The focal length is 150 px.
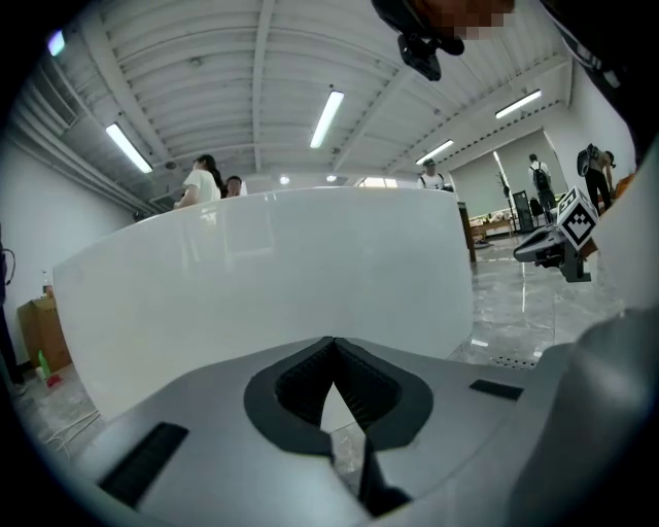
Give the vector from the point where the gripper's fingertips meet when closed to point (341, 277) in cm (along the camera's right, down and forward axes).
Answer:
(1.0, -2.4, 18.0)

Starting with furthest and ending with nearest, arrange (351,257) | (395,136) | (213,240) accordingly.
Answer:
(395,136) → (351,257) → (213,240)

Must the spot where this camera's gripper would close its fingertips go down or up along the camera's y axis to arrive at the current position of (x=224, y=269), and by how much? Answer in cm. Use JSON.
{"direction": "up", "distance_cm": 4.2}

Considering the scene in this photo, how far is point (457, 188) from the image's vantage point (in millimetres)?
4029

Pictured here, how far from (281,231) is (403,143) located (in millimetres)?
4341

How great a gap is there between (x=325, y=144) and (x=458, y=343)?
3664 millimetres

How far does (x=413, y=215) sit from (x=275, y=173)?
3.538 metres

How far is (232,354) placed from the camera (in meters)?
0.222

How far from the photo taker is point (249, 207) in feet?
0.775

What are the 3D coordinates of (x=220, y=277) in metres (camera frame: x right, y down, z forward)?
(-0.181, 0.025, 0.222)

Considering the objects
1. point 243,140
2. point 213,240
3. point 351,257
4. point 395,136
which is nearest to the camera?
point 213,240

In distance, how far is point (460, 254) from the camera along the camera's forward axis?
453mm

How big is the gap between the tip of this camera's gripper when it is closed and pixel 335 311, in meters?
0.178

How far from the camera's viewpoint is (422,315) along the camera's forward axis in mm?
365

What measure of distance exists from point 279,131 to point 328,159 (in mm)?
1464

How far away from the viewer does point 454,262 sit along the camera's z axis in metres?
0.434

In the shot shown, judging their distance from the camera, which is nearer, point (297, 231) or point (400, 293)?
point (297, 231)

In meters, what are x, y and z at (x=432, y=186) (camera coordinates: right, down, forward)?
(1.468, -1.094, 1.901)

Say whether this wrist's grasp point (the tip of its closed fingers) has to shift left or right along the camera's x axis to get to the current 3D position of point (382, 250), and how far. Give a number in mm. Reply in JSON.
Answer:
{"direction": "right", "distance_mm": 101}

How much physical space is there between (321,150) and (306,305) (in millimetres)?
3693

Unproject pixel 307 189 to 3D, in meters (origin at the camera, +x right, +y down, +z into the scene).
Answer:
(-0.045, -0.133, 0.270)

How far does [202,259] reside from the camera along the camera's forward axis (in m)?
0.212

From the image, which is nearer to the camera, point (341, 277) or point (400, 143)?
point (341, 277)

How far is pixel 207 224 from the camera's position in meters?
0.212

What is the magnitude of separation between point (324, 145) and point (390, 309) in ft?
11.764

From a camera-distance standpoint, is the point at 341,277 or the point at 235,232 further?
the point at 341,277

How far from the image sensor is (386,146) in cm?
312.9
